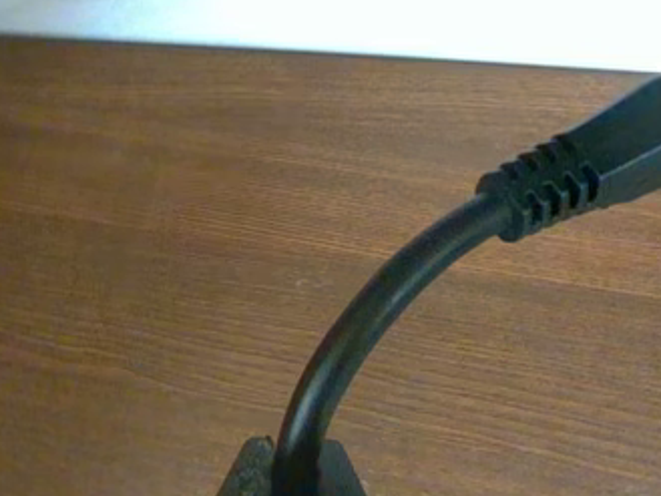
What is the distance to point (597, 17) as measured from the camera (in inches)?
15.56

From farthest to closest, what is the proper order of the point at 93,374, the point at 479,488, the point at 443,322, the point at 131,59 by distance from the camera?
the point at 131,59 → the point at 93,374 → the point at 443,322 → the point at 479,488

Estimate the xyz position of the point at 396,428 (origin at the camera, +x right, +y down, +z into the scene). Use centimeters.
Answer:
(3.9, 10.8, 39.3)

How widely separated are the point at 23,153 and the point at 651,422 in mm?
471

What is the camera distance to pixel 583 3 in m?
0.386

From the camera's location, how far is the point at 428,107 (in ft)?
1.483

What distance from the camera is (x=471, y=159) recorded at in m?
0.436

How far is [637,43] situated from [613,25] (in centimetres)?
2.5

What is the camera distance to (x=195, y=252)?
44.8 cm

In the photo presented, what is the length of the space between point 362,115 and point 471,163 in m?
0.083

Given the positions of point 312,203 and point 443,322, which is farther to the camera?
point 312,203

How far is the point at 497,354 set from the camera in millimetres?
396

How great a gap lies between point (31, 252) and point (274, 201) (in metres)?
0.185

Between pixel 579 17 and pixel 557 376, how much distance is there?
21.6 centimetres

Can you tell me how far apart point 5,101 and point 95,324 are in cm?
21.1

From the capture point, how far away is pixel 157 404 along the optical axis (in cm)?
42.1

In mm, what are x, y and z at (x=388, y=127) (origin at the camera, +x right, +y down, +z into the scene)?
(40, -83, 453)

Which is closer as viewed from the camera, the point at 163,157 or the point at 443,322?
the point at 443,322

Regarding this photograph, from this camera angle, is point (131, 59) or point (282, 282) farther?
point (131, 59)

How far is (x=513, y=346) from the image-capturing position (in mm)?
396

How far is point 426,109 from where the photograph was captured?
452 mm

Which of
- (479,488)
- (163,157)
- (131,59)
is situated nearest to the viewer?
(479,488)

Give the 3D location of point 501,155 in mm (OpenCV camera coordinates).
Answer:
(112, -61, 433)
